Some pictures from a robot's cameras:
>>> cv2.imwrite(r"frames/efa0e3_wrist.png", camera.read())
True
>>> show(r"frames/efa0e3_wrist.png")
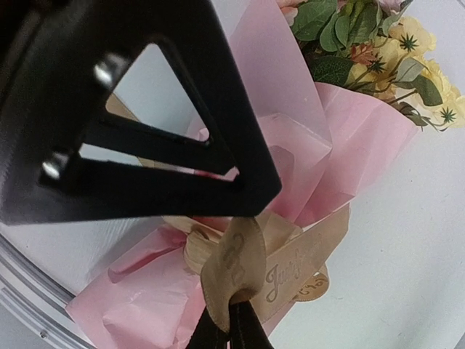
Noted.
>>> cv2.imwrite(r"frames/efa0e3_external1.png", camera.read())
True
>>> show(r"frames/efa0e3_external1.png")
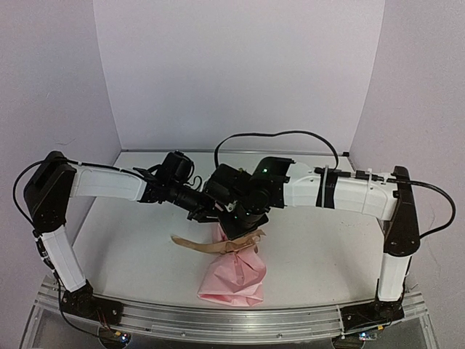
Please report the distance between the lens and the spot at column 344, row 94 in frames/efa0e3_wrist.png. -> 14.0 cm
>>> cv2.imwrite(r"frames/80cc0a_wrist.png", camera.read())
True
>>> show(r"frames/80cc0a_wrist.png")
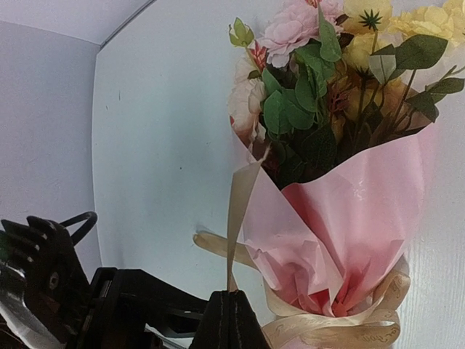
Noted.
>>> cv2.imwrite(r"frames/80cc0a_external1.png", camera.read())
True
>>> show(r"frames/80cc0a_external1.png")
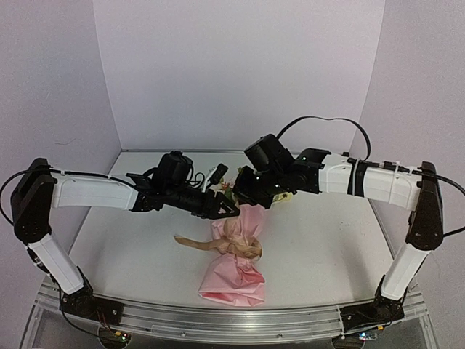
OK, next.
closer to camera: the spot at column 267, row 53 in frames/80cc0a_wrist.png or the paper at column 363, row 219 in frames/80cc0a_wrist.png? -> the paper at column 363, row 219 in frames/80cc0a_wrist.png
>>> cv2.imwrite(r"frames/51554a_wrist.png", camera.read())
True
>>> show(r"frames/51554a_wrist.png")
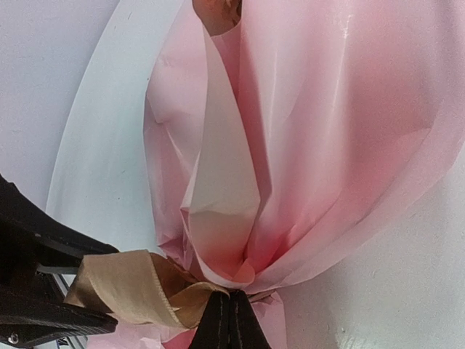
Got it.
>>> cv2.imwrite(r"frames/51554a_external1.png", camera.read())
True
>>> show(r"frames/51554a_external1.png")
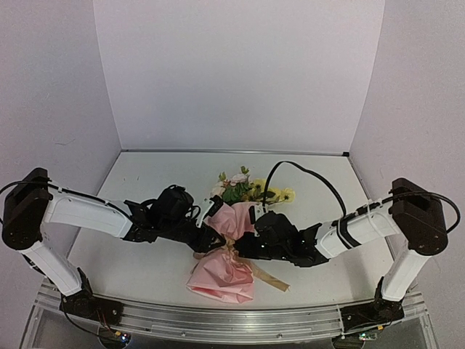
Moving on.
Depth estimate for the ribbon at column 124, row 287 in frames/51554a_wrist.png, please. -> 8.1 cm
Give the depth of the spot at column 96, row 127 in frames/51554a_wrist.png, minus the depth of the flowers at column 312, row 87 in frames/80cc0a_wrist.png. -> 16.3 cm
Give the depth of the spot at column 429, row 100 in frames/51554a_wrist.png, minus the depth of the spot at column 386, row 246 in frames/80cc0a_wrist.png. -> -5.7 cm
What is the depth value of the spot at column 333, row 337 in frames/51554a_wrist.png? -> 11.2 cm
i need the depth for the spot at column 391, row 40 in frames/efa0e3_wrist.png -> 18.7 cm
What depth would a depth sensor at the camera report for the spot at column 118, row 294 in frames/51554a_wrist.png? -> 8.0 cm
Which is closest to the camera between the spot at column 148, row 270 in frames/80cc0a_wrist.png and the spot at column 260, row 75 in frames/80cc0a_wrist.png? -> the spot at column 260, row 75 in frames/80cc0a_wrist.png
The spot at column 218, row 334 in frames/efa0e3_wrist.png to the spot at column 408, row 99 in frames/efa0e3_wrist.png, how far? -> 26.0 cm
